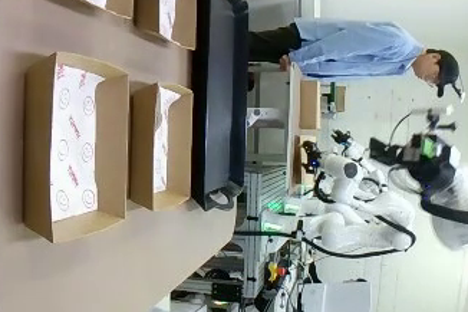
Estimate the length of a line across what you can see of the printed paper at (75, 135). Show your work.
Real span ≈ 13.0 cm
Edges: (72, 215), (78, 69)
Span in the image = sqrt((78 - 72)^2 + (215 - 69)^2) = 146 px
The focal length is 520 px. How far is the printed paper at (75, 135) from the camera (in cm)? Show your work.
Depth = focal length * real span / span in the image = 520 * 13.0 / 146 = 46.3 cm
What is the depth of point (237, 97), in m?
0.967
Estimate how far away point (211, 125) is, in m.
0.824
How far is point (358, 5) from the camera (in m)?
3.989
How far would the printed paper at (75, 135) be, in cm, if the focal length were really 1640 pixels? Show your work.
Depth = focal length * real span / span in the image = 1640 * 13.0 / 146 = 146.0 cm
